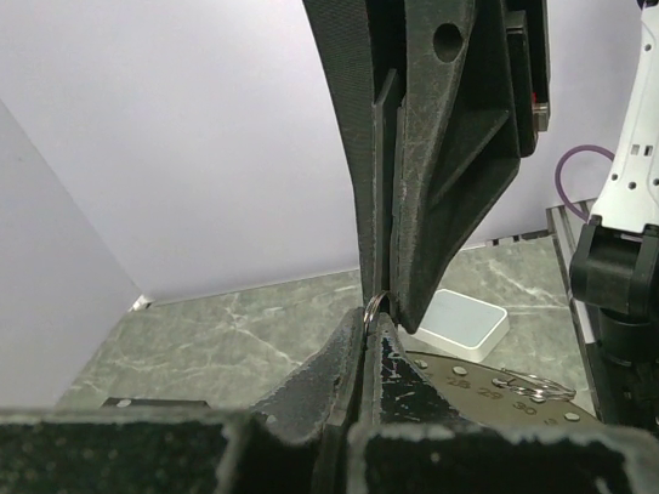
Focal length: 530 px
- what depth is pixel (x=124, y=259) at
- approximately 93.8 centimetres
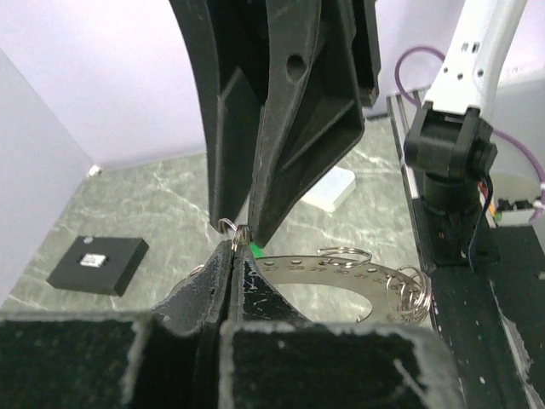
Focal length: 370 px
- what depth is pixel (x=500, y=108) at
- approximately 60.9 centimetres
